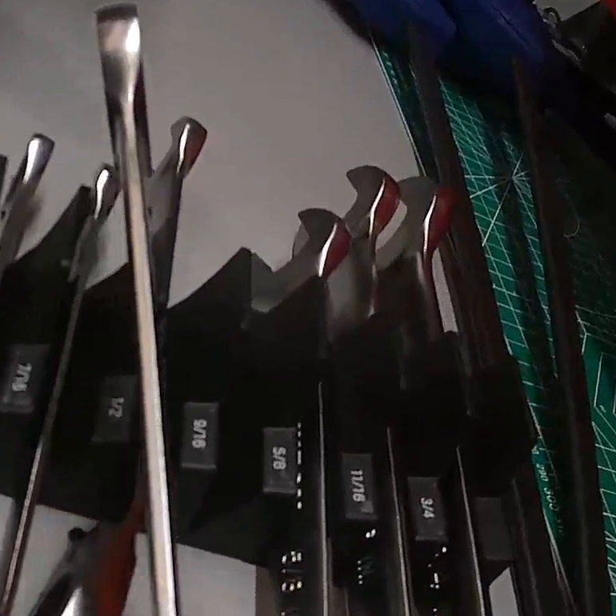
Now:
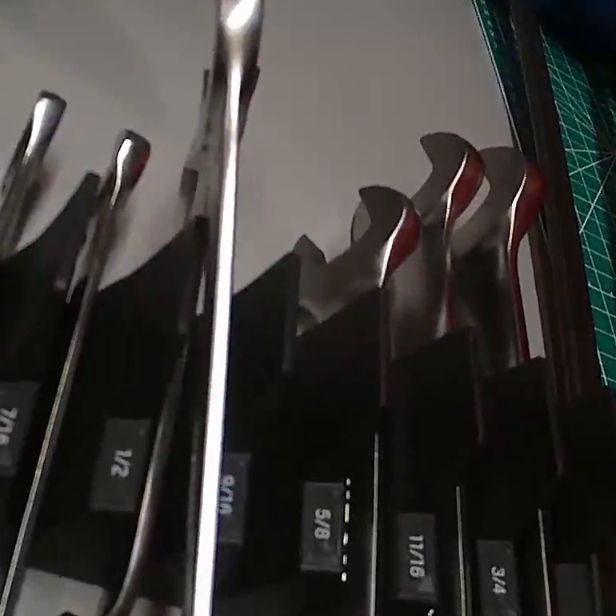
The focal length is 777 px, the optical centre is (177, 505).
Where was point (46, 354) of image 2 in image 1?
[54, 323]
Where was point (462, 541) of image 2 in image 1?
[395, 474]
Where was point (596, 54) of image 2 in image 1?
[489, 96]
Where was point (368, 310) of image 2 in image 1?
[308, 295]
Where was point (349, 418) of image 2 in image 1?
[298, 364]
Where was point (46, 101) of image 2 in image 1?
[37, 141]
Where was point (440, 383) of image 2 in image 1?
[369, 338]
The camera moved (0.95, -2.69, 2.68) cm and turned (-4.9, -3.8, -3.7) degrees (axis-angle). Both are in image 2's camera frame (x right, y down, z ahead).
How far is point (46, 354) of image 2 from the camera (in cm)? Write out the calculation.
Match in image 1: (54, 323)
Lens distortion: small
Without the rotation = (54, 323) rotated by (4.9, 3.8, 3.7) degrees = (118, 247)
Shift in y = 247 - 354 = -107 px
Pixels from centre = 247 - 505 = -258 px
Depth = (focal length * move down - pixels from centre * move ahead) / shift = (777 * (-2.69) - (-258) * 2.68) / (-107) = (-2090.13 - (-691.44)) / (-107) = -1398.69 / (-107) = 13.1 cm
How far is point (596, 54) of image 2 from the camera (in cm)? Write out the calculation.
Match in image 1: (489, 96)
Lens distortion: too large to triangulate
Depth by eye: about 34.2 cm
